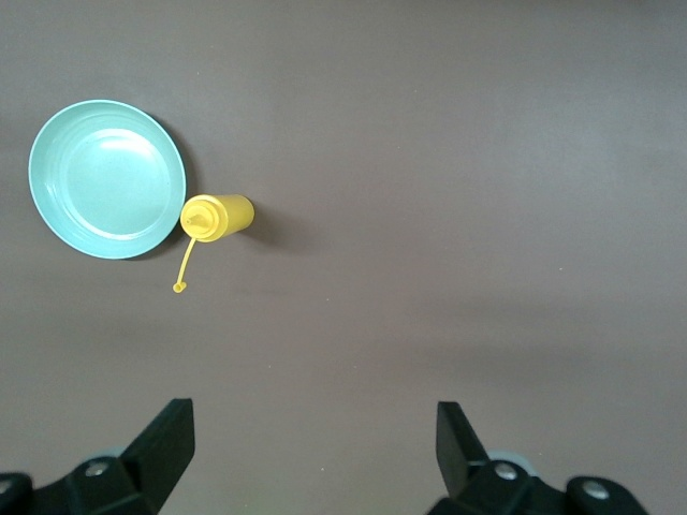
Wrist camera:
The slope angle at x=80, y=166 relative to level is 4°.
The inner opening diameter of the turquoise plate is 18.7 cm.
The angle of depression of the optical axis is 81°.
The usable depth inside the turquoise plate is 1.9 cm.
